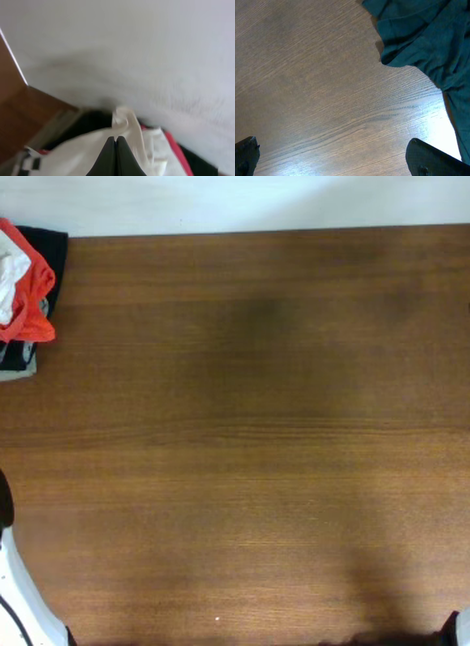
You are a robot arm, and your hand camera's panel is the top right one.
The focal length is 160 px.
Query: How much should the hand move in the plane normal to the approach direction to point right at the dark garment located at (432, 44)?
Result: I'd say 15.2 centimetres to the right and 3.1 centimetres up.
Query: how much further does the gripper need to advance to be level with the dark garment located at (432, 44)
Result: Something like 17.8 centimetres.
